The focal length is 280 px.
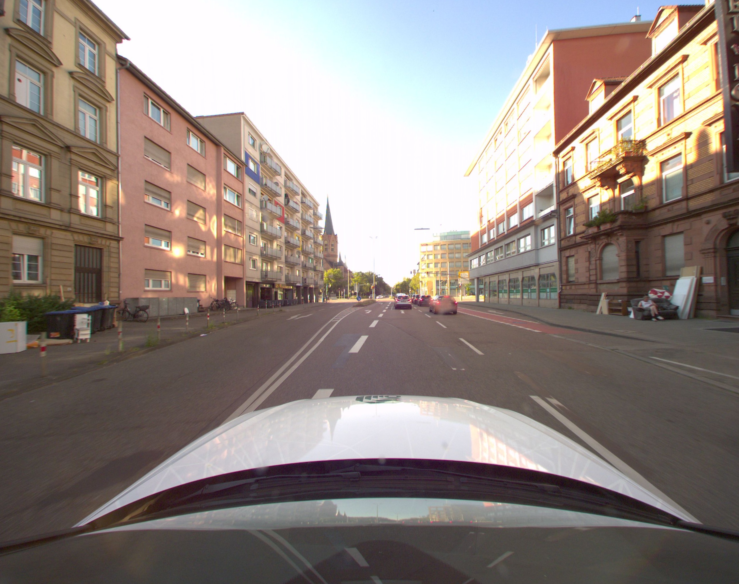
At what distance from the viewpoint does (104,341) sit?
33.2 feet

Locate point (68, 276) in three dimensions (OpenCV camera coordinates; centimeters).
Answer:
(-1498, -67, 1353)

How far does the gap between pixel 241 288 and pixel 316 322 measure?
17384 millimetres

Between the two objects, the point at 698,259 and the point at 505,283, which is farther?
the point at 505,283

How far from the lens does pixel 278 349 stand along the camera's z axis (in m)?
8.18

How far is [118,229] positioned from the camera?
1610 cm

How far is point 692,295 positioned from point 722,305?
0.95 m

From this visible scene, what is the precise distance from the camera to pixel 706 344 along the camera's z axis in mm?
7484

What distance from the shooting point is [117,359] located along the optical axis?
7.38m

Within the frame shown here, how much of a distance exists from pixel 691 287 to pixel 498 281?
23987mm

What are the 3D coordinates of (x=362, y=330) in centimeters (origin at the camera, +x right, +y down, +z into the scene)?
(-49, 160, 1105)

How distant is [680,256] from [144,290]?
99.3ft

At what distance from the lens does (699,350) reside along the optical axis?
6.93 meters

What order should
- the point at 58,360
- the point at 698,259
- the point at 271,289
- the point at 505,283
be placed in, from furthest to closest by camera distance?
the point at 271,289 → the point at 505,283 → the point at 698,259 → the point at 58,360

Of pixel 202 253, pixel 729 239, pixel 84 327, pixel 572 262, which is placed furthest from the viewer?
pixel 202 253

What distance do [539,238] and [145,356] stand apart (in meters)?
29.1

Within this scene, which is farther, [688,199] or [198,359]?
[688,199]

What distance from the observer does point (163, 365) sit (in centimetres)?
671

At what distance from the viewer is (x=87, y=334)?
985cm

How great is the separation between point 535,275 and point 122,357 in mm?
29849

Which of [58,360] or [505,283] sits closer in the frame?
[58,360]

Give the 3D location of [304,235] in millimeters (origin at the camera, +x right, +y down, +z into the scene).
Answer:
(-12308, -9445, 48615)

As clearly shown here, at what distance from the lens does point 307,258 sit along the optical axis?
51.9 meters
